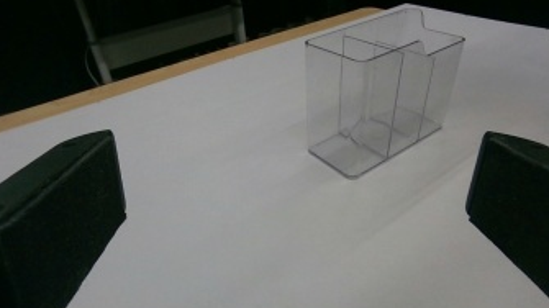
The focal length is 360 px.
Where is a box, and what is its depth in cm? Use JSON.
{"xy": [385, 86], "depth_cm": 26.2}
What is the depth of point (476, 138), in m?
0.33
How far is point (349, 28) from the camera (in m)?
0.29
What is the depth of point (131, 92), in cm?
47.6
